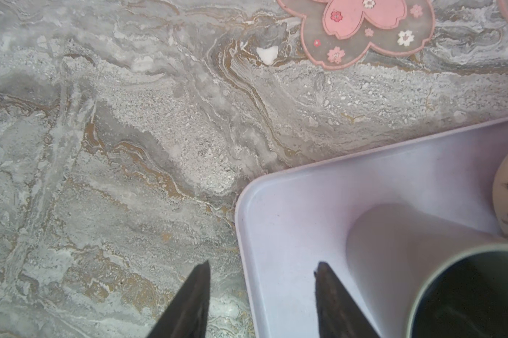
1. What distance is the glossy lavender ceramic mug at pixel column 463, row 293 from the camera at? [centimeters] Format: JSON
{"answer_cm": 17.0}
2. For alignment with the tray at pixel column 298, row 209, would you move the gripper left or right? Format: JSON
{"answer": "right"}
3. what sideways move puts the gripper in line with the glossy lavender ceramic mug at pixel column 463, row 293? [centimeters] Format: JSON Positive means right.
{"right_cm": 13.9}
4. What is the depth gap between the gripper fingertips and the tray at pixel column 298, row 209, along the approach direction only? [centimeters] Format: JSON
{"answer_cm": 10.7}
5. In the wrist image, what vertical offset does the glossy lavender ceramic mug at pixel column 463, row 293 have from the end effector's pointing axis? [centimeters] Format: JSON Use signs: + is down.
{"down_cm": 8.0}
